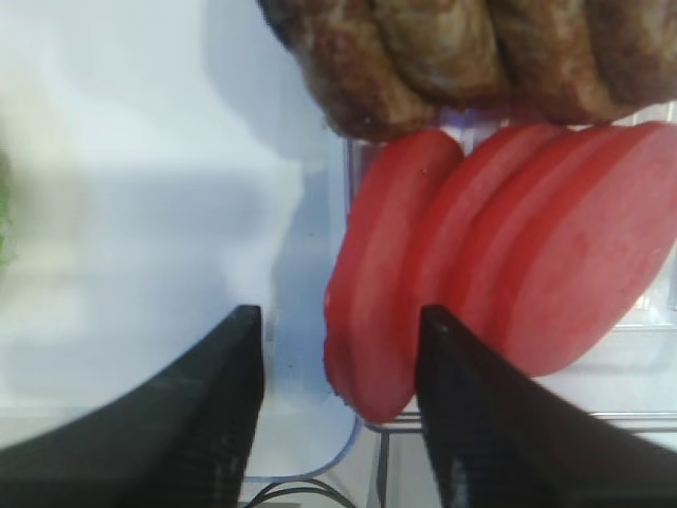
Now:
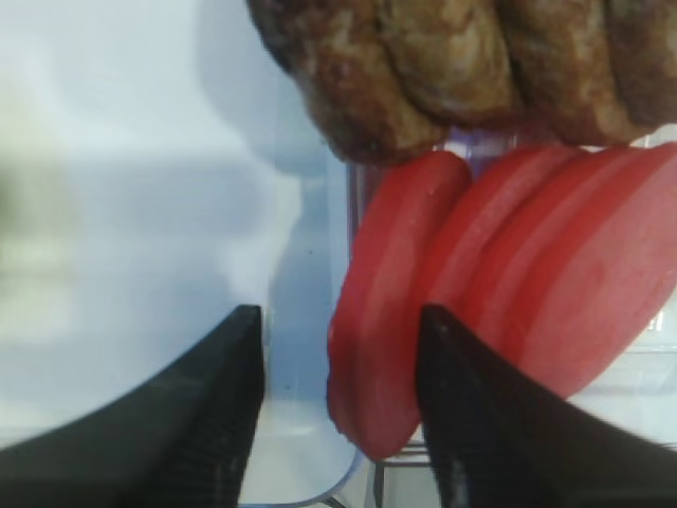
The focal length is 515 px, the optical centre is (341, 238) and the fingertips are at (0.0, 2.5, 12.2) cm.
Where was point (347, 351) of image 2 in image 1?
[343, 315]
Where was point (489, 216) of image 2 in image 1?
[477, 190]
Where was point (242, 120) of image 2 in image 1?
[246, 107]
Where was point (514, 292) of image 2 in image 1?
[501, 264]
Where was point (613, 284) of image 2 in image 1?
[597, 258]
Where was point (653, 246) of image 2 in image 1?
[636, 222]
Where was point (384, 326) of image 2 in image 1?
[377, 293]
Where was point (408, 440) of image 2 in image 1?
[404, 408]
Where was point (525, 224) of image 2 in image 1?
[511, 198]
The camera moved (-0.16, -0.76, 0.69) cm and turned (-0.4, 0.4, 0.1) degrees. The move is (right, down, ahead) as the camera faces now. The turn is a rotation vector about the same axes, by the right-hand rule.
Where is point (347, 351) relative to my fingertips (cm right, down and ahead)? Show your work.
Same point in image 1: (343, 315)
Lens distortion: small
Corrected for the turn = (343, 315) rotated by (0.4, -0.4, -0.1) degrees = (340, 311)
Shift in y = 311 − 351 = -40 px
Pixels from centre = 311 − 238 = 73 px
Depth = (focal length × move down − pixels from centre × move ahead) / shift = (515 × (-0.76) − 73 × 0.69) / (-40) = (-391.4 − 50.37) / (-40) = -441.77 / (-40) = 11.0 cm
Right of the camera = (x − centre x) × depth / focal length = (347 − 341) × 11.0 / 515 = 0.1 cm
Down from the camera = (y − centre y) × depth / focal length = (351 − 238) × 11.0 / 515 = 2.4 cm
Offset = (right, down, depth) − fingertips = (0.1, 2.4, 11.0) − (0.0, 2.5, 12.2) = (0.1, -0.1, -1.2) cm
Between the fingers? yes
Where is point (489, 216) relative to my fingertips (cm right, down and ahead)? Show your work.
Same point in image 1: (477, 190)
Lens distortion: small
Corrected for the turn = (477, 190) rotated by (0.4, -0.4, -0.1) degrees = (473, 186)
Shift in y = 186 − 216 = -30 px
Pixels from centre = 186 − 238 = -52 px
Depth = (focal length × move down − pixels from centre × move ahead) / shift = (515 × (-0.76) − (-52) × 0.69) / (-30) = (-391.4 − (-35.88)) / (-30) = -355.52 / (-30) = 11.9 cm
Right of the camera = (x − centre x) × depth / focal length = (489 − 341) × 11.9 / 515 = 3.4 cm
Down from the camera = (y − centre y) × depth / focal length = (216 − 238) × 11.9 / 515 = -0.5 cm
Offset = (right, down, depth) − fingertips = (3.4, -0.5, 11.9) − (0.0, 2.5, 12.2) = (3.4, -3.0, -0.3) cm
Between the fingers? no
